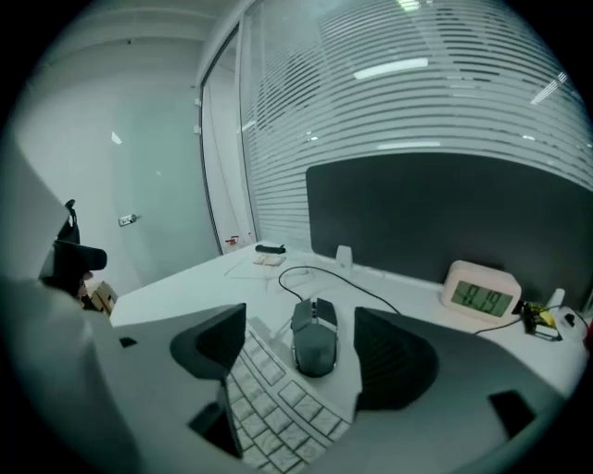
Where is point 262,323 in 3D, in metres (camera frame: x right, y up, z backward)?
(-0.057, -0.140, -0.204)

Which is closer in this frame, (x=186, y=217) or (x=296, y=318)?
(x=296, y=318)

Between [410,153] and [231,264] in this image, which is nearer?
[410,153]

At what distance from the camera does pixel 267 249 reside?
47.8cm

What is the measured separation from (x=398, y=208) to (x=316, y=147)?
281 millimetres

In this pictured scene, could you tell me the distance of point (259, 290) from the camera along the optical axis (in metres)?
0.291

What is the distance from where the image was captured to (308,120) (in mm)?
347

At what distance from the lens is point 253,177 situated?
601mm

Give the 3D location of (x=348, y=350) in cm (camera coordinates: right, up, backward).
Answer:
(6.6, -14.6, -14.7)

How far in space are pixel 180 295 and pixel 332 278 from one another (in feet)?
1.239

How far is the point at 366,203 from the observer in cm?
26.1

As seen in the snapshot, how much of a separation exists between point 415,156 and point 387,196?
8.7cm

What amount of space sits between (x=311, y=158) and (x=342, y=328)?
16.55 inches

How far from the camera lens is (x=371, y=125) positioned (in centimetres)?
24.8

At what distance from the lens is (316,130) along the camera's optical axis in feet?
1.120

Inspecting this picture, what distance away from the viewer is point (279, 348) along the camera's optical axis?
15.6 cm

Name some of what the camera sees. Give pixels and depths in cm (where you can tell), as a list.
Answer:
- white keyboard (269, 407)
- dark wired mouse (315, 339): 14.0 cm
- small digital clock (481, 289)

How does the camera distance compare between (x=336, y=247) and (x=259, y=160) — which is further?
(x=259, y=160)
